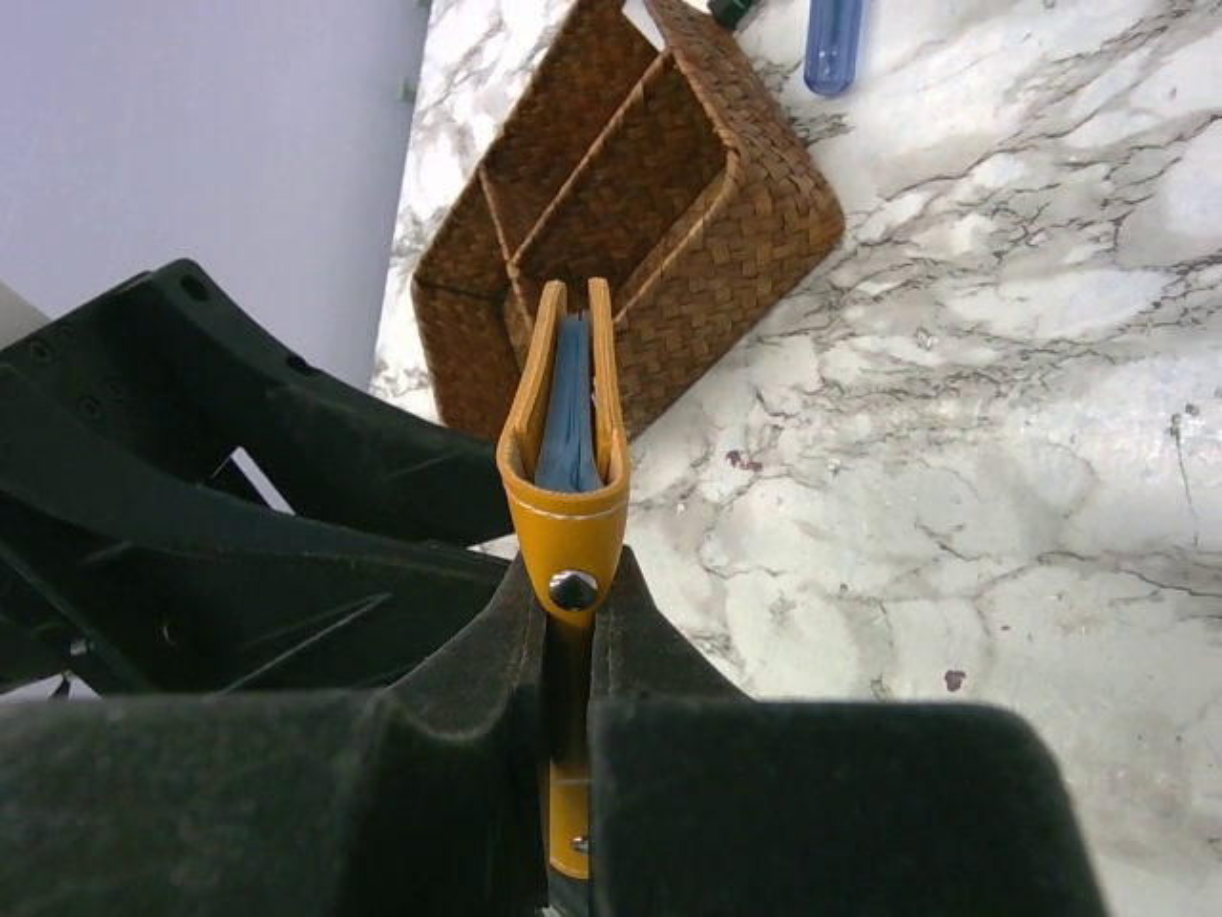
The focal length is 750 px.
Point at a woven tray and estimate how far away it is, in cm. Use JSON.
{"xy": [646, 170], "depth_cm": 40.6}
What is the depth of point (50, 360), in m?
0.17
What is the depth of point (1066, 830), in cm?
3.0
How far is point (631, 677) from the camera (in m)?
0.08
